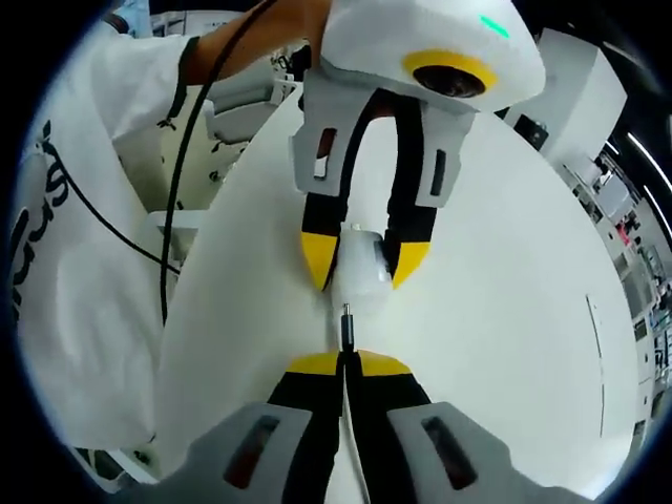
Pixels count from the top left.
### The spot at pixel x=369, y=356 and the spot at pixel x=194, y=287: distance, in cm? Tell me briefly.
My estimate is 13.5 centimetres.

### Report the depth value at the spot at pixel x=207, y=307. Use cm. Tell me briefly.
It's roughly 13.3 centimetres from the lens.

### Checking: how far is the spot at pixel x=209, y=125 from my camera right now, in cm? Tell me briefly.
Roughly 79.8 centimetres.

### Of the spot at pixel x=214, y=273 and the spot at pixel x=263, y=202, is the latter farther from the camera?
yes

